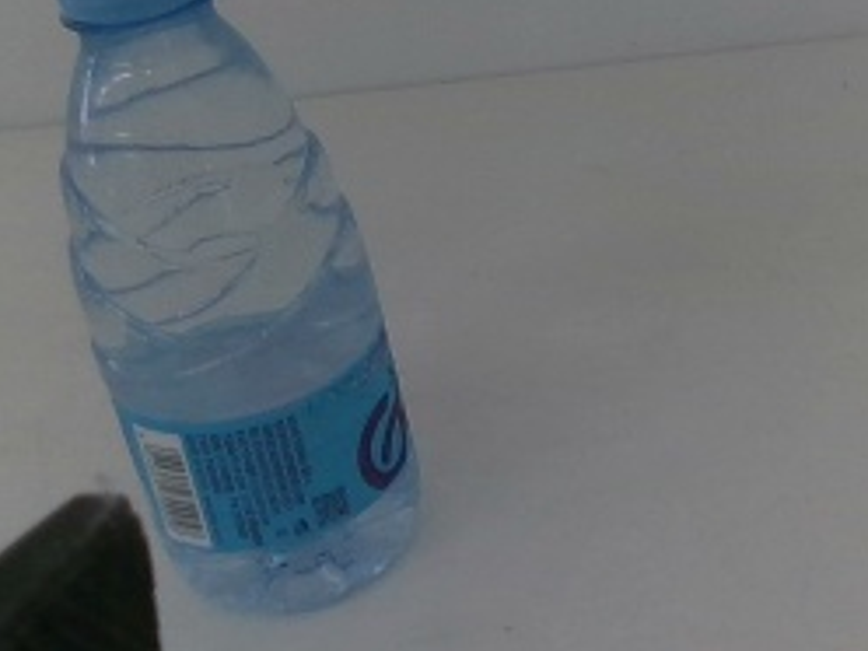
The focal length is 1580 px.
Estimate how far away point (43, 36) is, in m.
0.66
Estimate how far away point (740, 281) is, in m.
0.49
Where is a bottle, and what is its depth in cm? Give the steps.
Pixel: (222, 274)
Edge pixels: (83, 300), (356, 222)
Size in the image = √((356 - 83)² + (300 - 222)²) = 284 px
Real size ≈ 6.2 cm
Depth = focal length · real size / size in the image = 1580 · 6.2 / 284 = 34.5 cm
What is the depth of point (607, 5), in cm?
63.8
